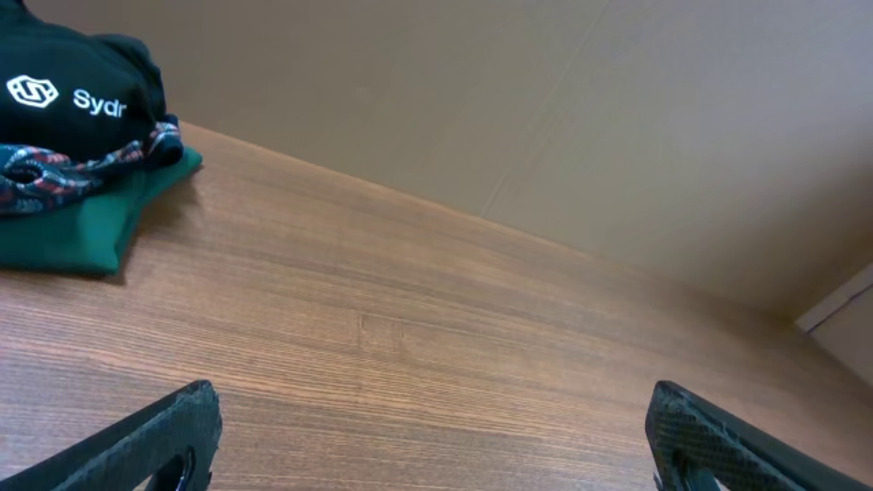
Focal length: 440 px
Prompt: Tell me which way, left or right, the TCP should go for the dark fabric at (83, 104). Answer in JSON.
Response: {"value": "left"}

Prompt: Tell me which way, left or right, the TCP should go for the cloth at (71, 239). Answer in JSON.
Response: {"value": "left"}

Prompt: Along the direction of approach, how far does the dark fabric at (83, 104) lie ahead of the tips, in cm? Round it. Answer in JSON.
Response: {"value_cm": 23}

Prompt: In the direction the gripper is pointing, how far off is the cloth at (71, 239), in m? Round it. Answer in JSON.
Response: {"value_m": 0.19}

